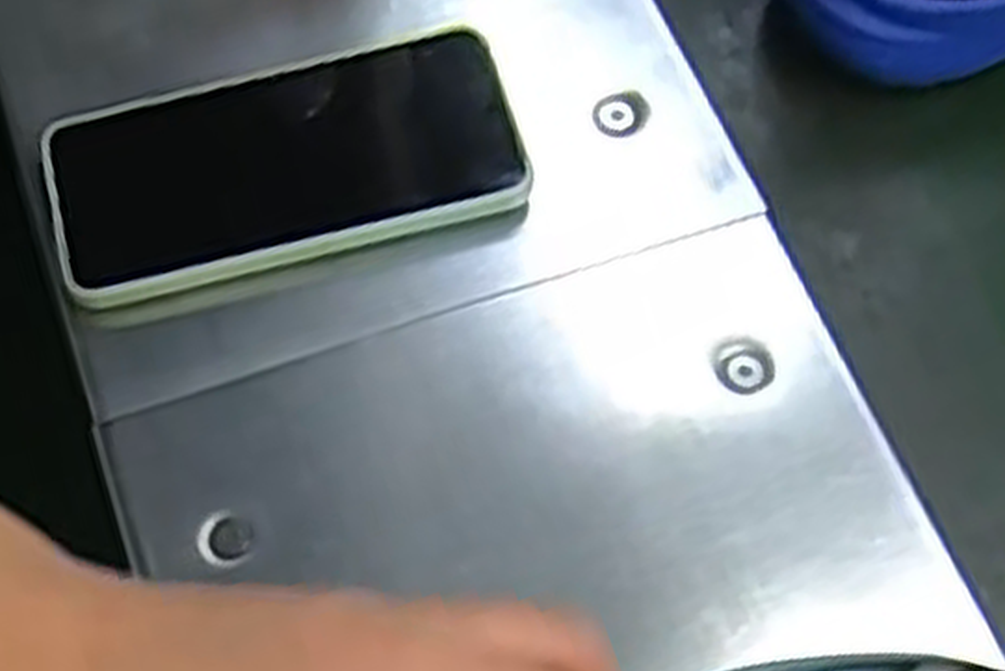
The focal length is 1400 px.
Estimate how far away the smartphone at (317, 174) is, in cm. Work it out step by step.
Opposite edges: (49, 227), (514, 114)
Real size across the line of sight ≈ 16.7 cm
Size in the image = √((514 − 49)² + (227 − 114)²) = 479 px
Distance = focal length × real size / size in the image = 1400 × 16.7 / 479 = 48.8 cm
